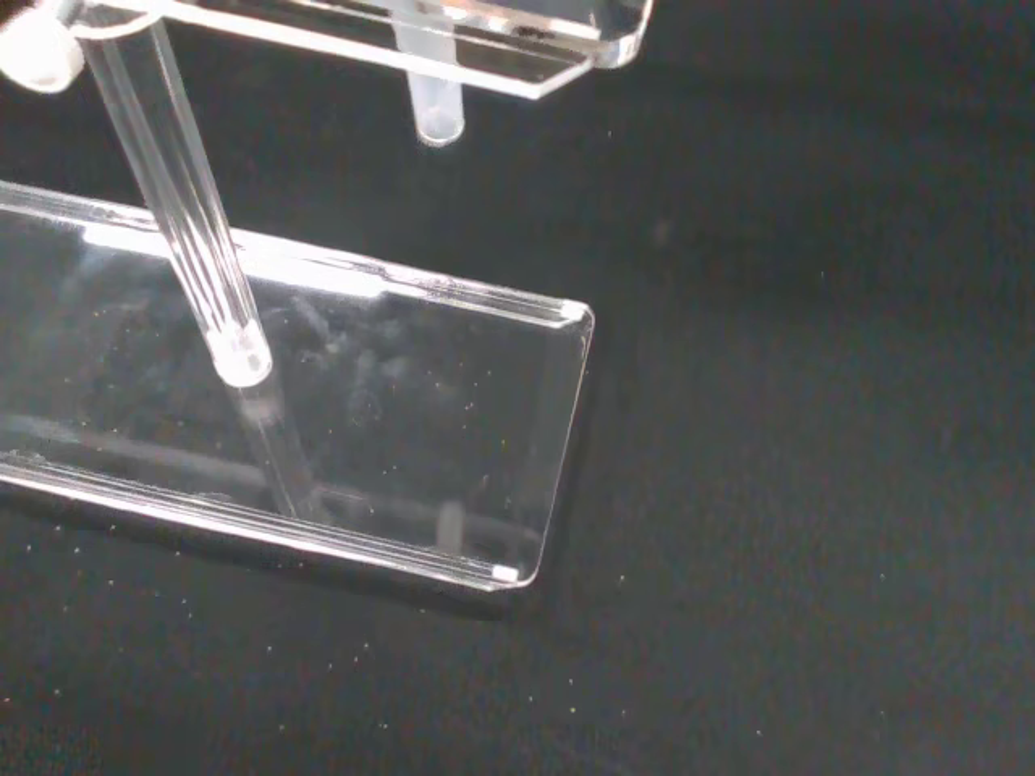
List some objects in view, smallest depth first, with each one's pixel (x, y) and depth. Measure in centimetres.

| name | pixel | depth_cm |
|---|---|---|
| clear plastic test tube | [131, 60] | 18.4 |
| clear plastic test tube | [437, 102] | 35.3 |

